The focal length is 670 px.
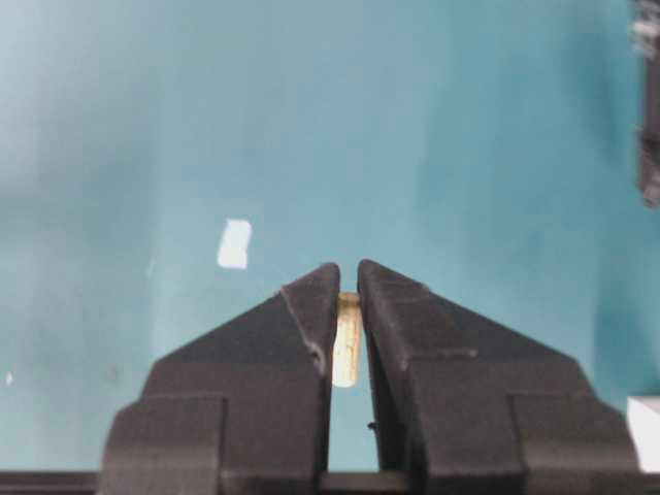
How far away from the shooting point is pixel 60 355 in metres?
0.252

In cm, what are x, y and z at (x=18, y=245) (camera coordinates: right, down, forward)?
(-11.5, -0.4, 25.0)

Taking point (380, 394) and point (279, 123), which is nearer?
point (380, 394)

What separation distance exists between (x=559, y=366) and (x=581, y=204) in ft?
0.584

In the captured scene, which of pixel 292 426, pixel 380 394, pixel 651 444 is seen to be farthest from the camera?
pixel 651 444

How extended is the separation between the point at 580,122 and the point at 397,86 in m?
0.069

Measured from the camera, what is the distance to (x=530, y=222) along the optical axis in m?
0.250

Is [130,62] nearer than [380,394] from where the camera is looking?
No

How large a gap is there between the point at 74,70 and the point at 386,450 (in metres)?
0.194

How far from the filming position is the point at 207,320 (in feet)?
0.824

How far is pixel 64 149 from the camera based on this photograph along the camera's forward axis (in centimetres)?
24.9

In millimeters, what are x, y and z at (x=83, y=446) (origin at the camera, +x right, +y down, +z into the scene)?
(-92, 72, 253)

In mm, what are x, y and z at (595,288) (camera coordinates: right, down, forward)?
(101, 12, 251)

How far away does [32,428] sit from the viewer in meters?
0.253

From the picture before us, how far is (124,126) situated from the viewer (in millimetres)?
249

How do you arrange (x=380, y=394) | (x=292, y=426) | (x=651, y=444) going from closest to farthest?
(x=292, y=426)
(x=380, y=394)
(x=651, y=444)

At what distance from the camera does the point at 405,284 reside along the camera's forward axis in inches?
5.26

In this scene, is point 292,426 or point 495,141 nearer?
point 292,426

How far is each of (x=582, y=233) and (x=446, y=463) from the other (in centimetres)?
19.4

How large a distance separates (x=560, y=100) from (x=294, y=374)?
198 millimetres

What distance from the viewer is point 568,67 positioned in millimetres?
248

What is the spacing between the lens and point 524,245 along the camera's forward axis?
0.250m

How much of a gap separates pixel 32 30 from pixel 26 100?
26 mm
